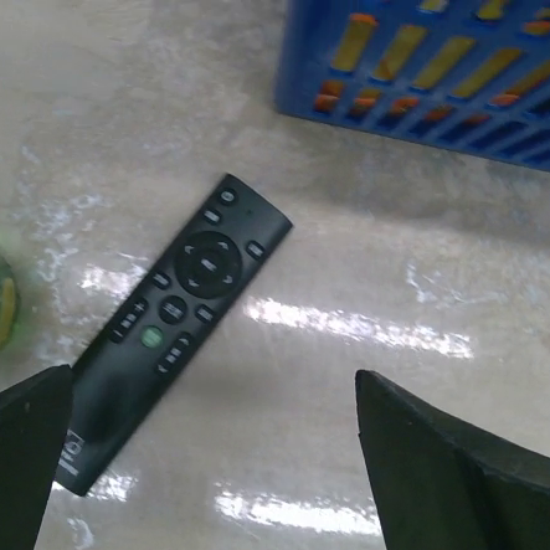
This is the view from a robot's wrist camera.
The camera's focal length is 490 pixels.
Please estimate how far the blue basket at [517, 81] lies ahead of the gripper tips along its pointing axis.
~0.082 metres
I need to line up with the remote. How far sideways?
left: 0.026 metres
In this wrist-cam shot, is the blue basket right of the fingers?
yes
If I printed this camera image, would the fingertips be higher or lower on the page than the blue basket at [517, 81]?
lower
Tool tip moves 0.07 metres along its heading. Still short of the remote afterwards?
no
